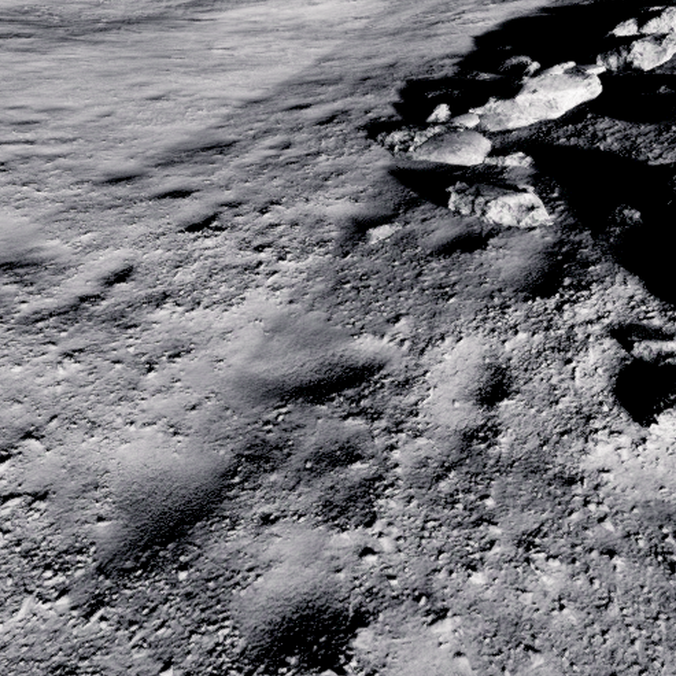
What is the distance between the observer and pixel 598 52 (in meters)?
8.35

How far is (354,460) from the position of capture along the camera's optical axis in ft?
11.3

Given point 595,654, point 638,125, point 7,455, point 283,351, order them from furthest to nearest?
point 638,125, point 283,351, point 7,455, point 595,654

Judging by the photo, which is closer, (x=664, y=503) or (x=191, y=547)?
(x=191, y=547)

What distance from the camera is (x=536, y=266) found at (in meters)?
4.73

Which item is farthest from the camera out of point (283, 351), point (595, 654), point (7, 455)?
point (283, 351)

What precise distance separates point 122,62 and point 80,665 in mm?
13648

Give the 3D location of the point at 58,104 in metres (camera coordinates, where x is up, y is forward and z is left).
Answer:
(4.99, 8.84, 6.00)

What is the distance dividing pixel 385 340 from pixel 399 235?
188 cm

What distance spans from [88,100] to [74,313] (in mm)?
7285

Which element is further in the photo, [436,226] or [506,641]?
[436,226]

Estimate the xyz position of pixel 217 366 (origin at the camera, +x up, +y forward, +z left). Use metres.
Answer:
(-0.27, 4.12, 1.17)

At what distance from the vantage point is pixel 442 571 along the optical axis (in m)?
2.86

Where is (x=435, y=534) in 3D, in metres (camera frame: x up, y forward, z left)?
(-1.31, 3.03, -0.64)

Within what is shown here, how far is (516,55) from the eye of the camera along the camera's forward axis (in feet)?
31.9

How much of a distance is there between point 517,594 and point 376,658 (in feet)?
3.10

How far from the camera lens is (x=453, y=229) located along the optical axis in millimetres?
5444

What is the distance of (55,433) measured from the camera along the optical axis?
11.2 ft

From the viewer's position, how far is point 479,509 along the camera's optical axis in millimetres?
3178

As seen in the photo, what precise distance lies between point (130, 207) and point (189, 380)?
337 centimetres

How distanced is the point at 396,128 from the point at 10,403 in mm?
6946

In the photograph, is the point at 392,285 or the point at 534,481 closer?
the point at 534,481

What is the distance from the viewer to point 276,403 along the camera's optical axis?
3833 millimetres
